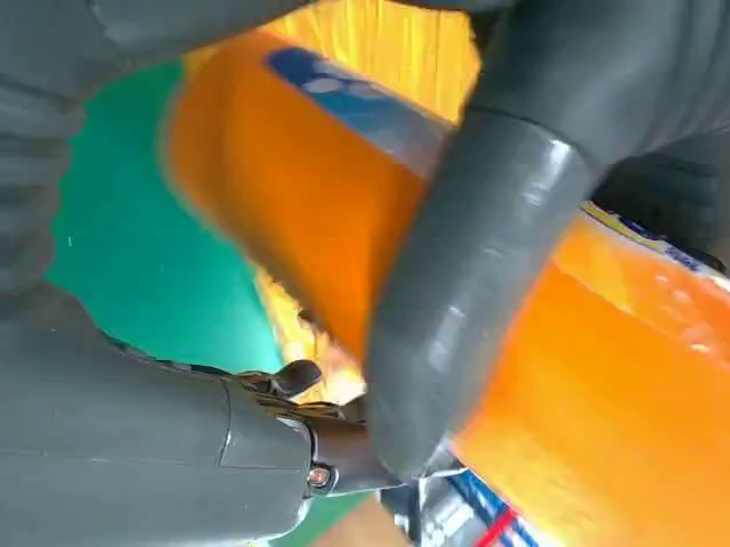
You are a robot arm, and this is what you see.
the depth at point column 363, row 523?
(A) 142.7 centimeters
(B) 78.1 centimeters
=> B
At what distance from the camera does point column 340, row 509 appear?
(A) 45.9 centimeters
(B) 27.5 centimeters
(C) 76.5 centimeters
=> C
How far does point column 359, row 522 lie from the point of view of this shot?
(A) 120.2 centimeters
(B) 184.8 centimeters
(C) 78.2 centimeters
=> C
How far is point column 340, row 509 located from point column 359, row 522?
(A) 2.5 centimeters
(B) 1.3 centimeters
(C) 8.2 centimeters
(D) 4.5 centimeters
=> D
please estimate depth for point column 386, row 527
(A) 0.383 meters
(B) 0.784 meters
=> B
